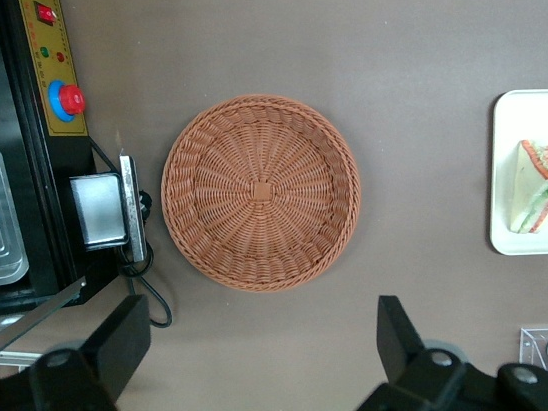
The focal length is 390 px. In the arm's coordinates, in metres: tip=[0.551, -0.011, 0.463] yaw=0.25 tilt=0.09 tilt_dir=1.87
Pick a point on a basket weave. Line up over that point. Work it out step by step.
Basket weave: pixel (260, 180)
Spot straight below the gripper: (287, 187)
Error right in the picture ~ -0.043 m
Error up in the picture ~ 0.011 m
Picture right, in the arm's axes = (cos(yaw), sin(yaw)) = (cos(0.25), sin(0.25)) = (0.969, 0.247)
Picture up, in the arm's axes = (-sin(yaw), cos(yaw)) = (-0.247, 0.969)
Move = error right * picture right + error up * picture up = -0.043 * (0.969, 0.247) + 0.011 * (-0.247, 0.969) = (-0.044, 0.000) m
Target = tip + move = (0.551, -0.011) + (-0.044, 0.000) = (0.507, -0.011) m
Distance to move = sqrt((-0.044)**2 + 0.000**2) = 0.044 m
Lined up before moving (within 0.02 m)? 0.044 >= 0.02, so no
